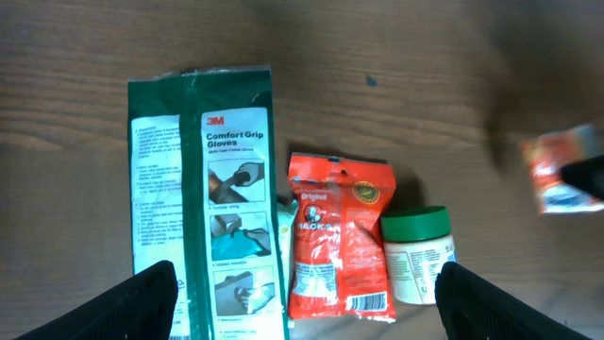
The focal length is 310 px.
Prompt: From the camera's view, is it false that the green glove pack is to the left of the gripper?
Response: no

Prompt: Sweeping sideways from the photo's centre, which direction gets you to the green glove pack before you hit the edge, right or left?
Response: left

